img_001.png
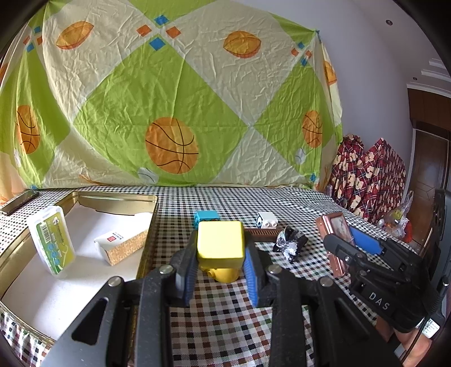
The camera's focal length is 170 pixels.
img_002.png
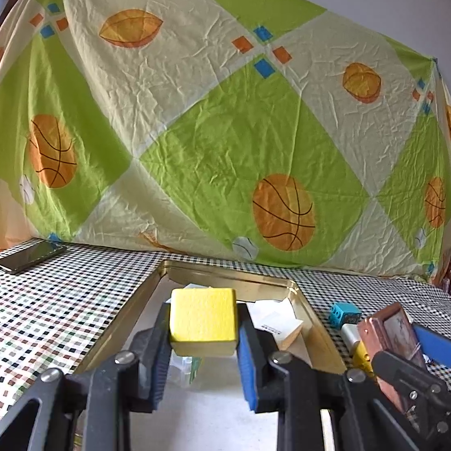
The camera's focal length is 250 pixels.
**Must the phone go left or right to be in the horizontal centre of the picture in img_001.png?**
left

